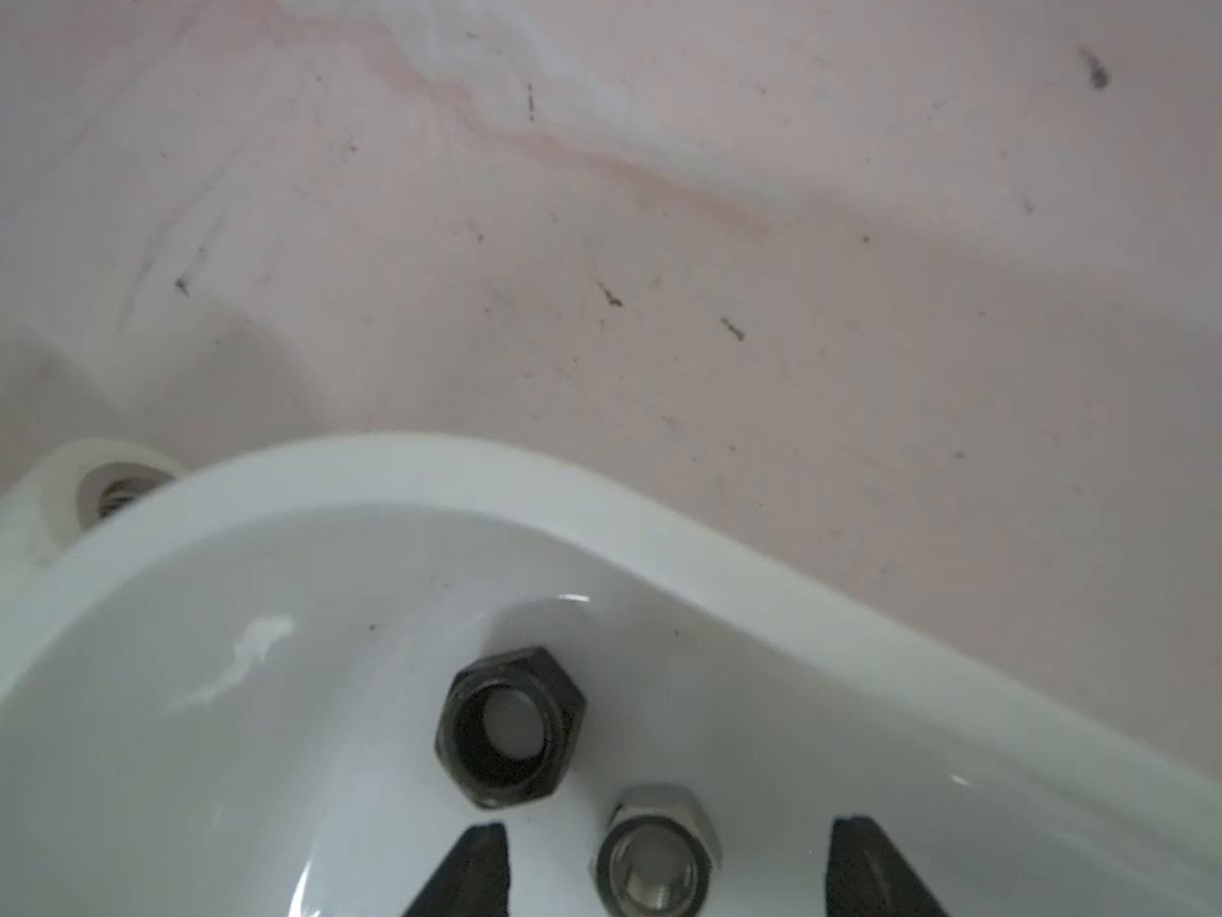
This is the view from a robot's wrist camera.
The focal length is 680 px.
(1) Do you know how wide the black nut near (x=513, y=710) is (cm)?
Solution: Looks like 2.1 cm.
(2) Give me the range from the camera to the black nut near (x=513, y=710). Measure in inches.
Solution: Depth: 4.4 in.
